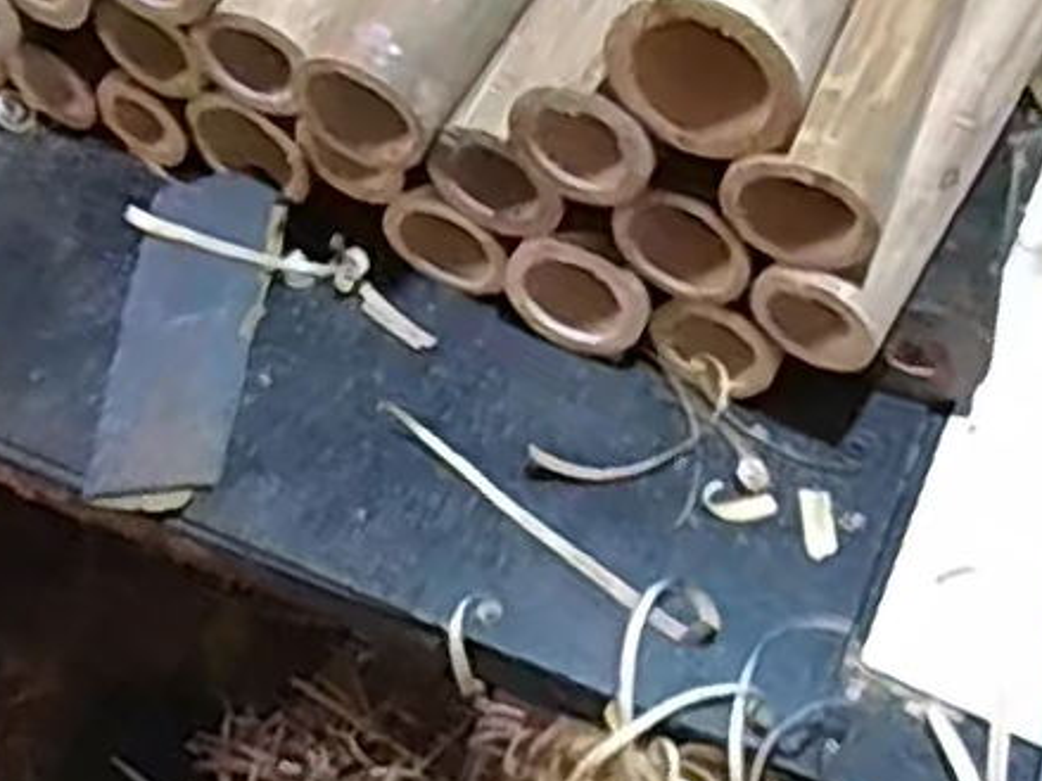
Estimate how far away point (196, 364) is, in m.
0.535
